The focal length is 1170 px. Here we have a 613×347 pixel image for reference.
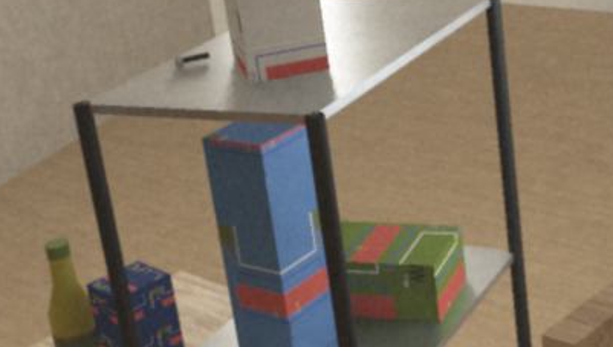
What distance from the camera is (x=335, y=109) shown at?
84.7cm

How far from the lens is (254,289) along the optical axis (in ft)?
3.357

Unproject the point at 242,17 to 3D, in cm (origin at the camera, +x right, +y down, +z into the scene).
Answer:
(-4.9, -12.0, 89.6)

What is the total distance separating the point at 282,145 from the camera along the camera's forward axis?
0.975m

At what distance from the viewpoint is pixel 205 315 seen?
5.761 ft

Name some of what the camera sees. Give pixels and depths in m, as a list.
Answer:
- bottle [75, 335]: 1.501 m

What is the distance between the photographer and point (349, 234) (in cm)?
113.7

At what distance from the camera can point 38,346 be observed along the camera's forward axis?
5.720ft

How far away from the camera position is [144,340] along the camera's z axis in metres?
1.411

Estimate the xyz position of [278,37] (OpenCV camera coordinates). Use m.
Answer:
(-0.021, -0.106, 0.907)

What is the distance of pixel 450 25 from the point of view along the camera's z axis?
101.0cm
